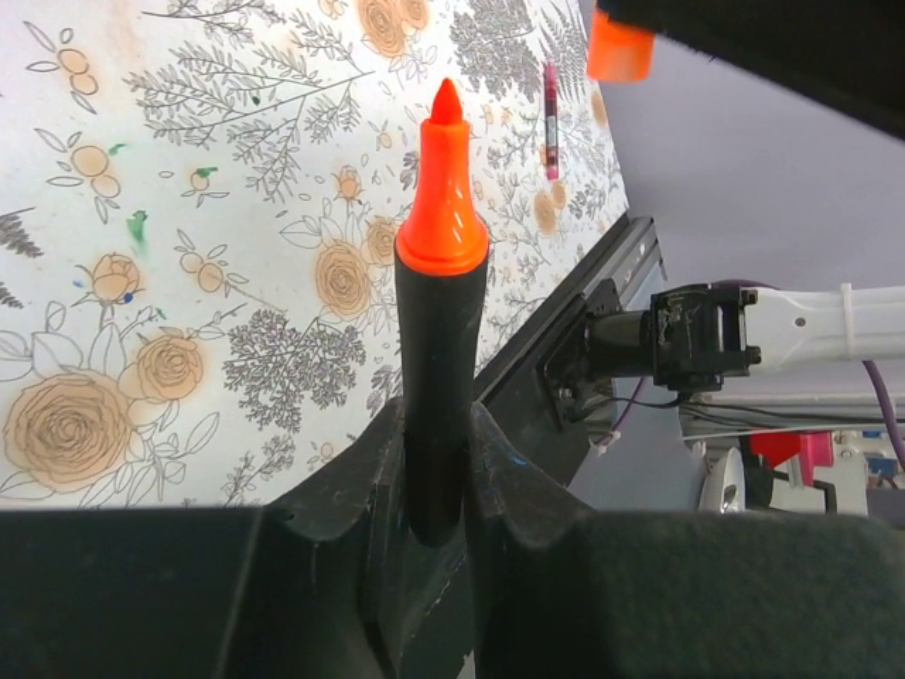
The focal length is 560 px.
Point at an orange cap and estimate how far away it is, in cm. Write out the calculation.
Location: (620, 50)
Opposite edges: (590, 44), (650, 54)
Size in the image = √((650 − 590)² + (54 − 44)²) = 61 px
Physical size ≈ 1.4 cm
Distance = focal length × physical size / size in the image = 560 × 1.4 / 61 = 12.9 cm
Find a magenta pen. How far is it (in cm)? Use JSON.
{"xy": [552, 120], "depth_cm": 52.3}
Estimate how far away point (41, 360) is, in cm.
18.7
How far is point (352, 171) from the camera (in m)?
0.312
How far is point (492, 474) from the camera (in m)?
0.091
